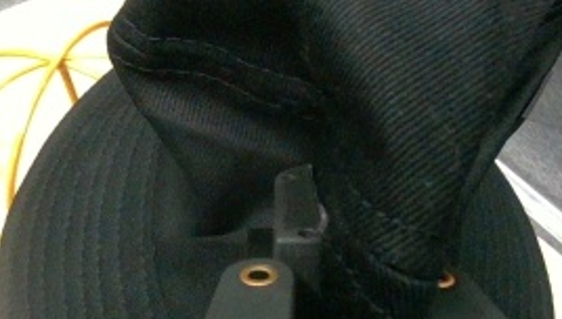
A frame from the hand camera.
The distance between the lens and the surface at (84, 11) is 63cm.
From where the picture was taken, the surface at (13, 131) is about 51cm away.
The photo places the surface at (30, 32) at a depth of 60cm.
The scene depth at the surface at (45, 59) is 57cm.
The photo places the surface at (550, 110) at a depth of 165cm.
The distance from the camera to the surface at (28, 80) is 56cm.
